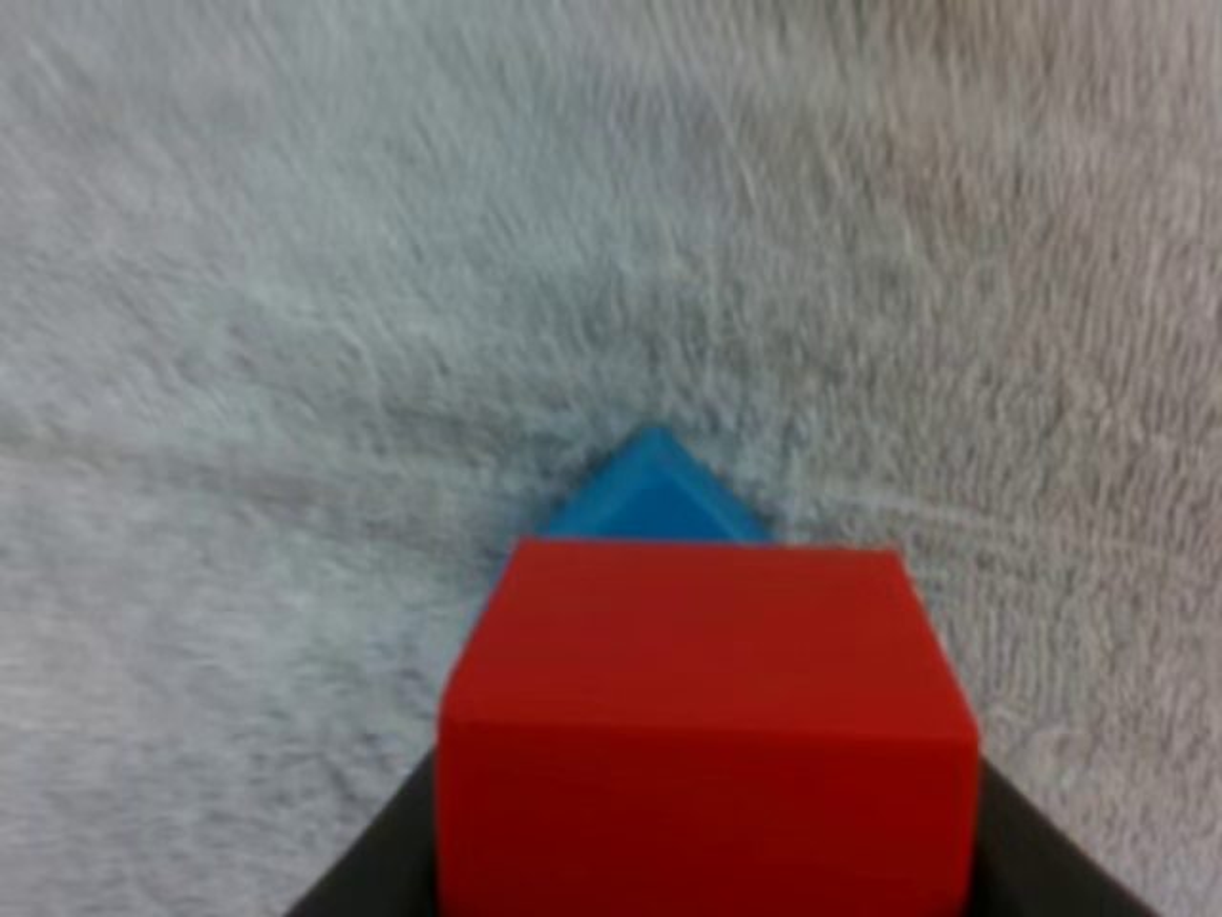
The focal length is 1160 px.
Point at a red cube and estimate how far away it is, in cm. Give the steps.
Position in the image: (707, 736)
Endpoints: (440, 728), (976, 728)
Size in the image = 976 - 440 = 536 px
Actual size ≈ 3.7 cm
Depth = focal length * actual size / size in the image = 1160 * 3.7 / 536 = 8.0 cm
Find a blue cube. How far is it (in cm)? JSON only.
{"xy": [655, 501], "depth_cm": 17.1}
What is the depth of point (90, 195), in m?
0.18
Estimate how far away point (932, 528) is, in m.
0.20
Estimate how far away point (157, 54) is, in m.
0.18
